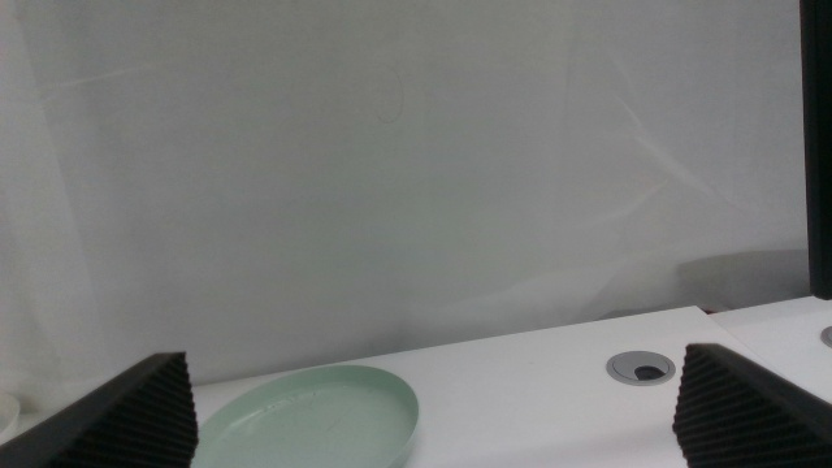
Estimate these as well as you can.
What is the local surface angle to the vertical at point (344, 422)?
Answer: 88 deg
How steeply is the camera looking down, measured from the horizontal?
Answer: 14 deg
